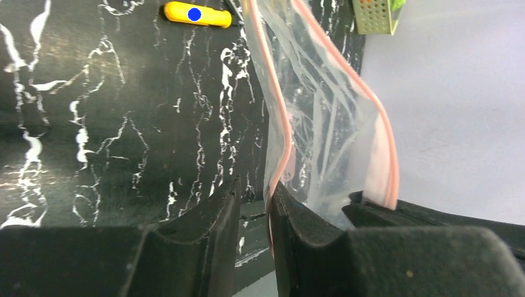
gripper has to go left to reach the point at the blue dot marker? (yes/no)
Yes.
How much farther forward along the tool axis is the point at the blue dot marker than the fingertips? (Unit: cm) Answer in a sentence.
Only counting the approach direction, the point at the blue dot marker is forward of the fingertip plane by 20.8 centimeters.
